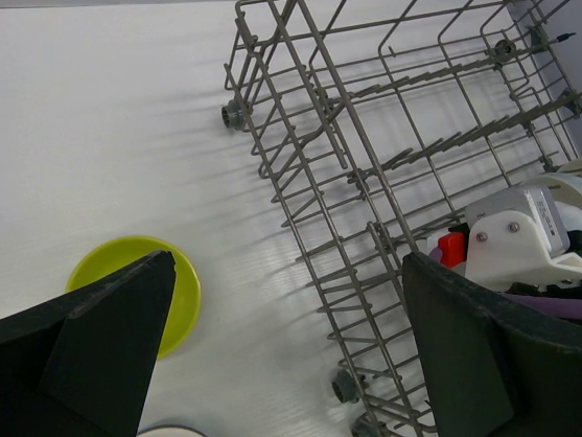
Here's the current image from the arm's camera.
<question>Compute the depth of pixel (326,235) in camera coordinates.
[A] 47.8 centimeters [B] 129.6 centimeters [C] 78.7 centimeters [D] 213.4 centimeters</question>
<answer>[A]</answer>
<question>is the camera less than 14 centimeters away from pixel (492,332)
[A] Yes [B] No</question>
<answer>[A]</answer>
<question>If I'm looking through this camera, how far away is pixel (35,317)?
[A] 15.8 centimeters [B] 8.7 centimeters</question>
<answer>[B]</answer>
<question>Which would the camera see as farther away: pixel (492,273) or pixel (271,273)?
[A] pixel (492,273) [B] pixel (271,273)</question>
<answer>[B]</answer>
<question>Estimate depth: pixel (518,213).
[A] 99.4 centimeters [B] 45.7 centimeters [C] 21.0 centimeters</question>
<answer>[C]</answer>
<question>Along the viewing direction, how far away is pixel (55,412)?
[A] 16.0 centimeters [B] 8.1 centimeters [C] 4.1 centimeters</question>
<answer>[B]</answer>
